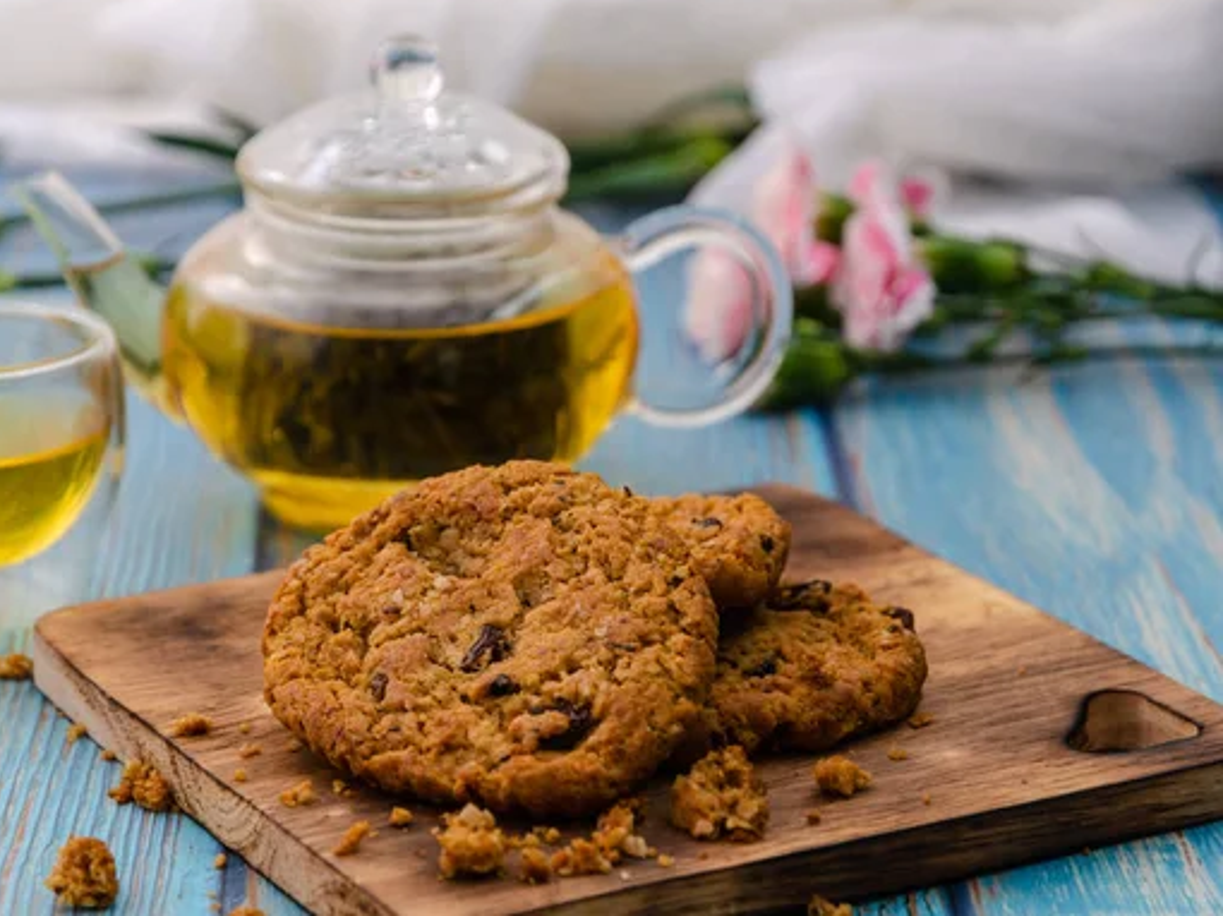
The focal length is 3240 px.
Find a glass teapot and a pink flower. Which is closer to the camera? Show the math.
Glass teapot: pixel (401, 296), depth ≈ 68.5 cm
Pink flower: pixel (881, 269), depth ≈ 80.4 cm
Depths: 68.5 < 80.4
Answer: glass teapot
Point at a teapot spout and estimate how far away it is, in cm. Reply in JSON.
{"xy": [104, 279], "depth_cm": 73.6}
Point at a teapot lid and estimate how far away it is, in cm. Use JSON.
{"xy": [406, 149], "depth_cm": 68.3}
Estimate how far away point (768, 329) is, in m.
0.73
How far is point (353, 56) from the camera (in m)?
0.99
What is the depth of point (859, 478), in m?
0.77
